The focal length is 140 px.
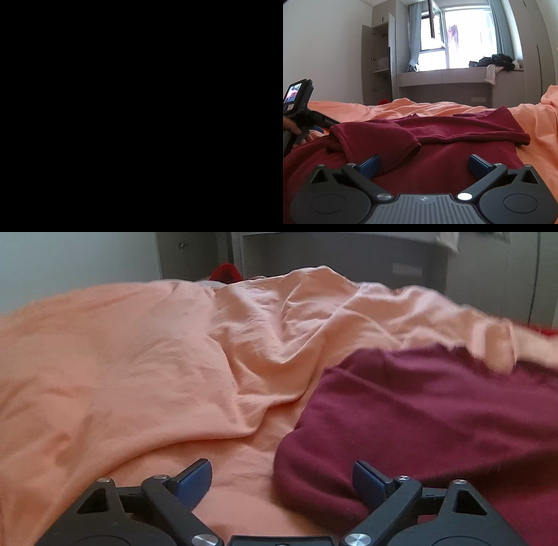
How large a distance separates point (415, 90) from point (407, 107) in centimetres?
188.0

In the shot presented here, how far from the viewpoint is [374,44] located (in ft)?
7.235

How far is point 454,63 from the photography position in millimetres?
2452

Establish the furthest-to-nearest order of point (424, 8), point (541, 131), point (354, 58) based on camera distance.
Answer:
point (424, 8) → point (354, 58) → point (541, 131)

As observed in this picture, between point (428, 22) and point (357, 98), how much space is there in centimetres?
200.0

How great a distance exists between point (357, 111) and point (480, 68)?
151.9 cm

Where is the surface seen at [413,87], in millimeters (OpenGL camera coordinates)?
(-119, 442, -2493)

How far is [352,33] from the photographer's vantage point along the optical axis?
1.755m

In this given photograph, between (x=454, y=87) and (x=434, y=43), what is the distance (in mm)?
981

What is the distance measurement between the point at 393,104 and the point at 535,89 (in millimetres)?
1772

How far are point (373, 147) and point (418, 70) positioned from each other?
234.2cm

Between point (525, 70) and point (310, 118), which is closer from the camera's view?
point (310, 118)

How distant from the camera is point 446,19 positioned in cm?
235.3

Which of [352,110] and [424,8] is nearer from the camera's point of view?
[352,110]

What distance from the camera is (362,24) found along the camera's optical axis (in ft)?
6.197

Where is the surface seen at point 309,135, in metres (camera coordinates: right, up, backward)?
(-0.280, -0.050, -0.259)

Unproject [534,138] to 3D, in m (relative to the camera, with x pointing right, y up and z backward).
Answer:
(0.243, -0.049, -0.213)

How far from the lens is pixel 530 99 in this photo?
1.379 m

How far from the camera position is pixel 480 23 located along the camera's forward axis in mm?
2121

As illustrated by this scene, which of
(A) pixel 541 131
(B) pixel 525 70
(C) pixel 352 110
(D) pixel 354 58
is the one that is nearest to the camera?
(A) pixel 541 131

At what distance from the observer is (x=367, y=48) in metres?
2.077

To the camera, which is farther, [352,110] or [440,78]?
[440,78]

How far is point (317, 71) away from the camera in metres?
1.325
